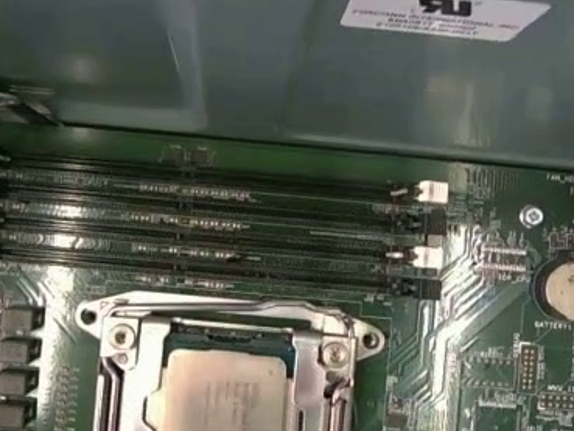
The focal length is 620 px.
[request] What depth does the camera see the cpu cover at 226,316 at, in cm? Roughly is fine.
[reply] 20 cm
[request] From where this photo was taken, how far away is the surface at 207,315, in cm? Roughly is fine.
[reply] 20 cm
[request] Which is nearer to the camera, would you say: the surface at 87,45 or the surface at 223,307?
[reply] The surface at 87,45
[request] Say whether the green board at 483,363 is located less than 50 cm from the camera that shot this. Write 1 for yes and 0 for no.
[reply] 1
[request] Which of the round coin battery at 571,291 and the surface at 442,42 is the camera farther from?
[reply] The round coin battery at 571,291
